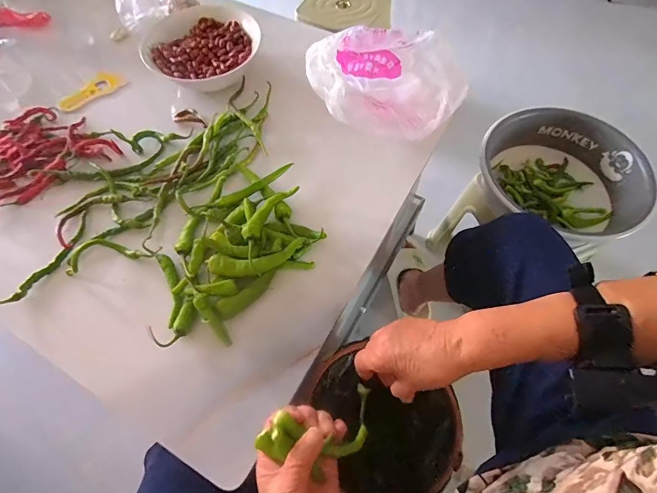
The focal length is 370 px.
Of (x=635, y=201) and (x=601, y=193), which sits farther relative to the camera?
(x=601, y=193)

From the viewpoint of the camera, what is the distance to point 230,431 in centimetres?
38.9

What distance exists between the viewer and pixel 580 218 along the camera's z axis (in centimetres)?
73.6

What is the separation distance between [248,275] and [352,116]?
289mm

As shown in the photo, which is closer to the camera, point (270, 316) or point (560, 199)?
point (270, 316)

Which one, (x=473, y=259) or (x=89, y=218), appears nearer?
(x=89, y=218)

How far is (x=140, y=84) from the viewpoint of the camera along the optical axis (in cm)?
68.2

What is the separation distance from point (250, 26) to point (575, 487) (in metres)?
0.73

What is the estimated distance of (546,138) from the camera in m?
0.80

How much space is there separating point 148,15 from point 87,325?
0.58m

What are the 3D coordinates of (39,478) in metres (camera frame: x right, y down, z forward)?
(-0.668, 0.535, 0.847)

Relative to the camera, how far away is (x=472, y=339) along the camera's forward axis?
1.074 feet

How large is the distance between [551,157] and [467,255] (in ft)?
1.19

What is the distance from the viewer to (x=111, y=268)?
47.9 centimetres

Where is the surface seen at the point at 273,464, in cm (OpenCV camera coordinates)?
(-4.8, 19.2, 32.3)

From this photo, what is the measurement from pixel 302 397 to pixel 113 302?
1.095 ft

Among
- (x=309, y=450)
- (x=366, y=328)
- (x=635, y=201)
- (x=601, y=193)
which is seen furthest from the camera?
(x=366, y=328)

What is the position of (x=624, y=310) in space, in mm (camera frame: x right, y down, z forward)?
(241, 52, 297)

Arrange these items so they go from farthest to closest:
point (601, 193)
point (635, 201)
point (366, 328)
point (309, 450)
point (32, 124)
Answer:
point (366, 328) > point (601, 193) > point (635, 201) > point (32, 124) > point (309, 450)

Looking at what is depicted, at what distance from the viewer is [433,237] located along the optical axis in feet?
3.46

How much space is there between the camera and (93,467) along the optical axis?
89.4 centimetres

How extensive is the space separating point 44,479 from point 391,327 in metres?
0.97

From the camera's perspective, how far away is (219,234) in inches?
18.57
